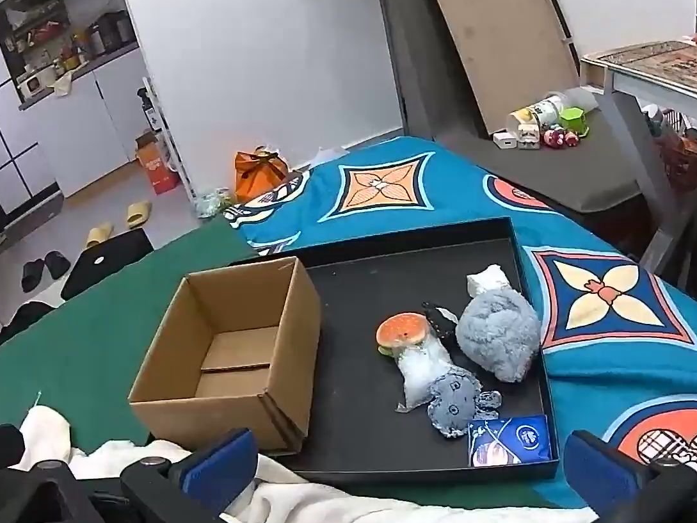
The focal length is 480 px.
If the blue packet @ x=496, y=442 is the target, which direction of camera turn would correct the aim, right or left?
Right.
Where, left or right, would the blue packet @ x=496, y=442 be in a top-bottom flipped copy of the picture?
Right.
